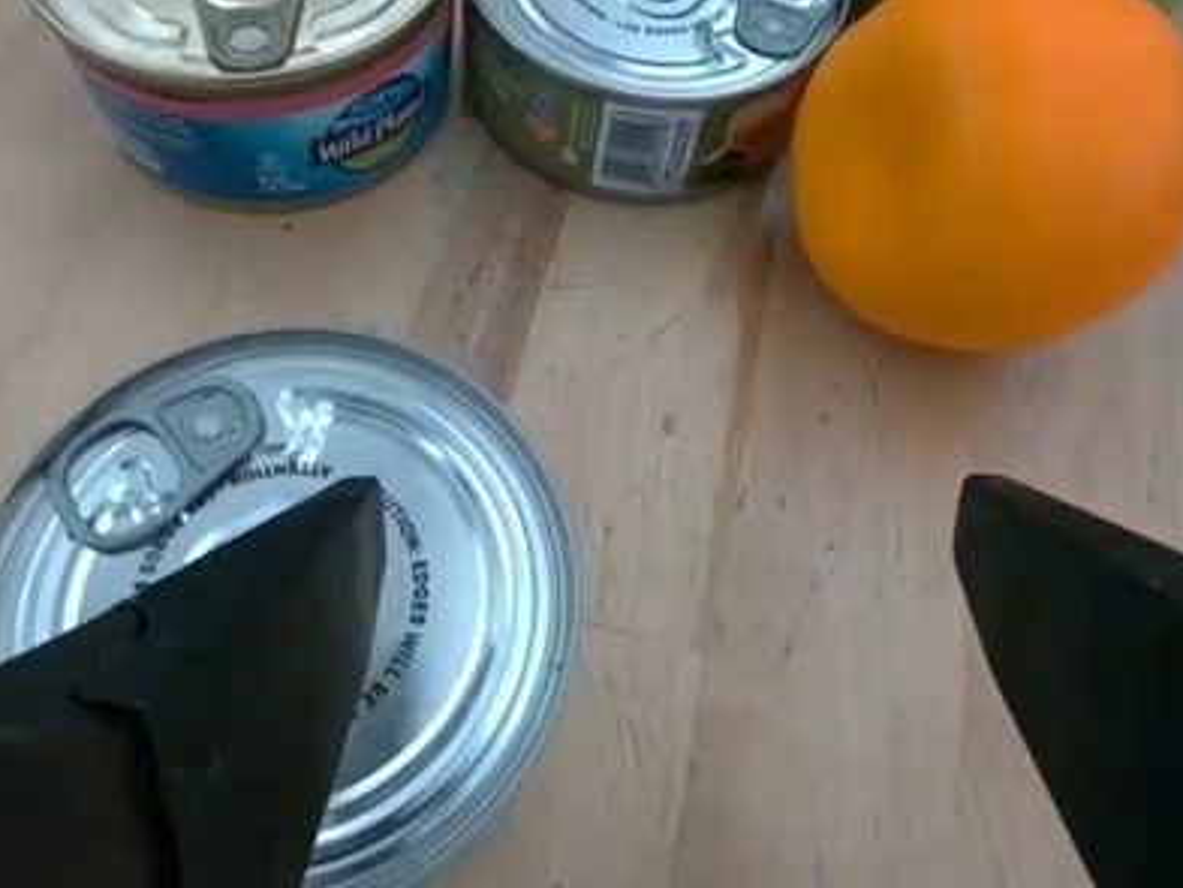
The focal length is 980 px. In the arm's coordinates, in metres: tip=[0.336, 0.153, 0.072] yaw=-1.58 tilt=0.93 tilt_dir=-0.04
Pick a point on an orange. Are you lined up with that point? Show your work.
Orange: at (1000, 149)
Where the gripper would land, going straight down: (617, 688)
Gap right in the picture: about 0.061 m
Gap up in the picture: about 0.074 m
Picture right, in the arm's axes = (cos(yaw), sin(yaw)) = (cos(-1.58), sin(-1.58)) = (-0.009, -1.000)
Picture up, in the arm's axes = (-sin(yaw), cos(yaw)) = (1.000, -0.009)
Move = gap right * picture right + gap up * picture up = 0.061 * (-0.009, -1.000) + 0.074 * (1.000, -0.009) = (0.073, -0.062) m
New position = tip + move = (0.336, 0.153) + (0.073, -0.062) = (0.409, 0.091) m
Length of the move = sqrt(0.073^2 + (-0.062)^2) = 0.096 m
Lined up (within 0.02 m)? 0.096 >= 0.02, so no
